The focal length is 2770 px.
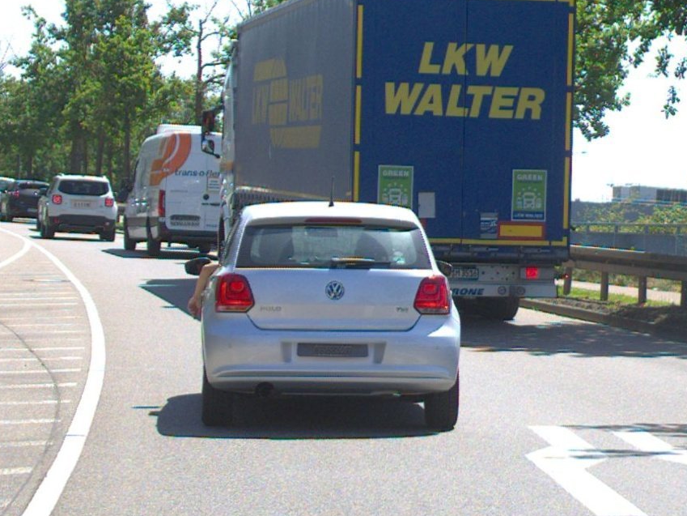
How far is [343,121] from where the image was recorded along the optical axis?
34267 millimetres

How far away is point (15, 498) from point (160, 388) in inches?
292

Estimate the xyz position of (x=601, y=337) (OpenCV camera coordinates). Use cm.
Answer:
(281, 86, 3010)

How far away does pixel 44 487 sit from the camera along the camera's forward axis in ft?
46.4

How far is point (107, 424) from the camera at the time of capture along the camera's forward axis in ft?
58.5

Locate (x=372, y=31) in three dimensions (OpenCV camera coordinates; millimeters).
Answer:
(334, -2555, 31484)

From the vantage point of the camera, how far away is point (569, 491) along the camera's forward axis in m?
14.6

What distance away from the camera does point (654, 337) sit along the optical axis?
100ft

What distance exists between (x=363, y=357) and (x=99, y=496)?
350cm

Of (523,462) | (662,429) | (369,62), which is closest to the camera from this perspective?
(523,462)

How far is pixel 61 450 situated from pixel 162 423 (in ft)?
6.21

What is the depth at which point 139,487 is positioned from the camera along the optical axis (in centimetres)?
1431

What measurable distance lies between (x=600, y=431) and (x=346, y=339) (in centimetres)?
199

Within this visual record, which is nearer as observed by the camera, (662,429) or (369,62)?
(662,429)

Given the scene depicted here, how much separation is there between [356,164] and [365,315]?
16089mm

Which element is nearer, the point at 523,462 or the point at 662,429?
the point at 523,462

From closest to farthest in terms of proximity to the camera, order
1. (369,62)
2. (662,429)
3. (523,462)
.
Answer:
(523,462) < (662,429) < (369,62)

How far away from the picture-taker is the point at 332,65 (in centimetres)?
3567

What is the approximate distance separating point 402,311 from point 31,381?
5.25 m

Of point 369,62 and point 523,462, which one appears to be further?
point 369,62

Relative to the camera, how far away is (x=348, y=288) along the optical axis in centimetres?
1712

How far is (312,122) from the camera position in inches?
1491

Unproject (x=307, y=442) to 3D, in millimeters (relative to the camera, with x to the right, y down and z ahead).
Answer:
(-223, 1122, 16993)
